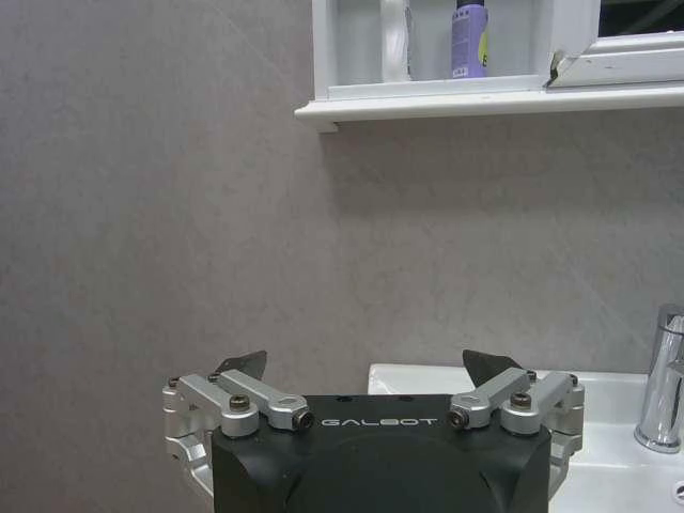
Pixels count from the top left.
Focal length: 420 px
Which object has the greater depth, the spot at (6, 93) or the spot at (465, 139)? Tell me briefly.
Answer: The spot at (6, 93).
Which object has the greater depth, the spot at (96, 68) or the spot at (118, 421)? Tell me briefly.
Answer: The spot at (118, 421).
Which object has the greater depth, the spot at (177, 175) or the spot at (663, 180)? Tell me briefly.
Answer: The spot at (177, 175).
What's the depth of the spot at (176, 31) in this frame in cm? Tell me briefly.
Answer: Somewhere near 64.6 cm.
I'd like to know the distance between the spot at (118, 421) and the spot at (176, 31). Use cm. Tell me briefly.
Answer: Roughly 69.5 cm.
